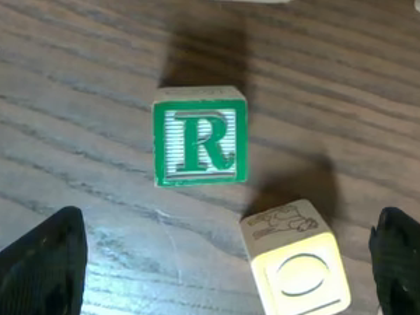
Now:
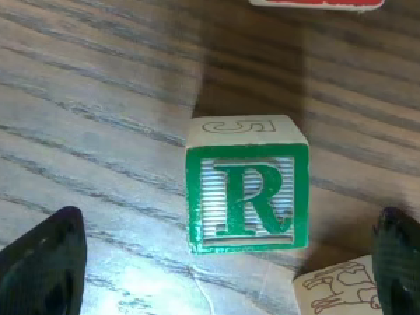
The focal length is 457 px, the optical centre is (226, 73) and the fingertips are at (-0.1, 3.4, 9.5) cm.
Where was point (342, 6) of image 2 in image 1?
out of view
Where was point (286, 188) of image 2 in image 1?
[230, 135]
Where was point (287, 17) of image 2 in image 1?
[232, 9]
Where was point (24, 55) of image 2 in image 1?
[21, 37]
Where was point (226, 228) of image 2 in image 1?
[183, 166]
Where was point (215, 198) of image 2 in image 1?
[176, 143]
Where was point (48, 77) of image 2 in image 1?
[40, 56]
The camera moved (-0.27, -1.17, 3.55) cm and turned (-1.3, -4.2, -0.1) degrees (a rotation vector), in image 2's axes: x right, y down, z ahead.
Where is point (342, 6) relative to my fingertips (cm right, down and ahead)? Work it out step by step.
In image 1: out of view, so can't triangulate
Depth ≈ 10.6 cm
Right of the camera = (x − centre x) × depth ÷ focal length = (342 − 226) × 10.6 ÷ 457 = 2.7 cm
Down from the camera = (y − centre y) × depth ÷ focal length = (6 − 73) × 10.6 ÷ 457 = -1.6 cm
From the fingertips = (right, down, depth) − fingertips = (2.7, -1.6, 10.6) − (-0.1, 3.4, 9.5) = (2.8, -5.0, 1.1) cm
Is that point where the fingertips would close? no
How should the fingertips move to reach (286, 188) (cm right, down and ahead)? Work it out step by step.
In image 1: (230, 135)
Lens distortion: small
With the camera's turn undone = (230, 135) rotated by (1.3, 4.2, 0.1) degrees = (263, 125)
Disparity in y = 125 − 188 = -63 px
Pixels from centre = 125 − 73 = 52 px
Depth = (focal length × move down − pixels from centre × move ahead) ÷ disparity = (457 × (-1.17) − 52 × 3.55) ÷ (-63) = (-534.69 − 184.6) ÷ (-63) = -719.29 ÷ (-63) = 11.4 cm
Right of the camera = (x − centre x) × depth ÷ focal length = (286 − 226) × 11.4 ÷ 457 = 1.5 cm
Down from the camera = (y − centre y) × depth ÷ focal length = (188 − 73) × 11.4 ÷ 457 = 2.9 cm
From the fingertips = (right, down, depth) − fingertips = (1.5, 2.9, 11.4) − (-0.1, 3.4, 9.5) = (1.6, -0.5, 1.9) cm
Is that point where the fingertips would close? no
